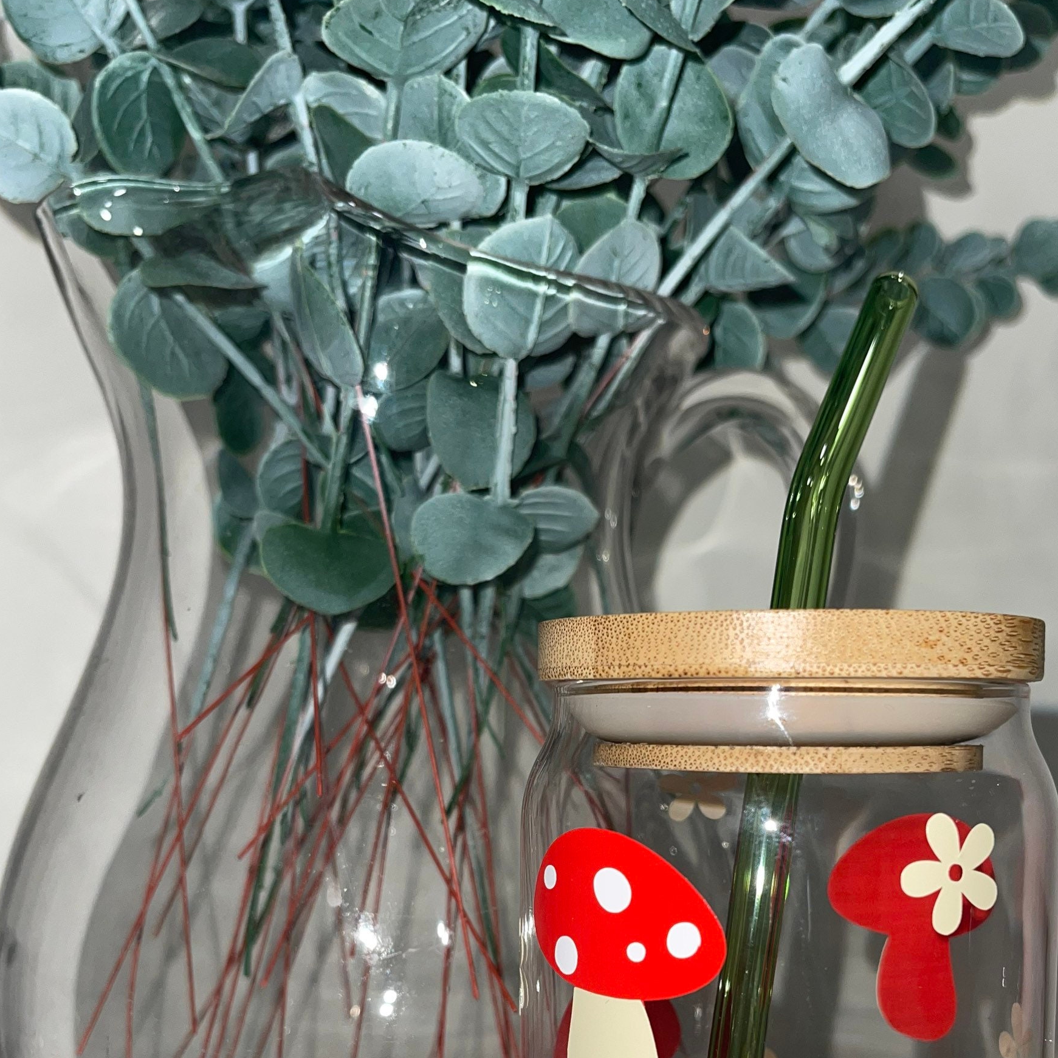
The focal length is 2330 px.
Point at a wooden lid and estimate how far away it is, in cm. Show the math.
Position in the image: (792, 648)
Opposite edges: (537, 648), (1044, 644)
Size in the image = sqrt((1044 - 537)^2 + (648 - 644)^2) = 507 px
Physical size ≈ 6.7 cm
Depth = focal length * physical size / size in the image = 2330 * 6.7 / 507 = 30.8 cm
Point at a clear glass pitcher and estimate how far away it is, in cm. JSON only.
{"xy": [302, 870], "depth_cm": 38.1}
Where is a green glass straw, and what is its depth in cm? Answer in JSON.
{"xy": [752, 985], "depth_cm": 33.4}
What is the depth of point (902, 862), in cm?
32.9
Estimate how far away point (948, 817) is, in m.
0.329
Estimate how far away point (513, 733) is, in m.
0.392
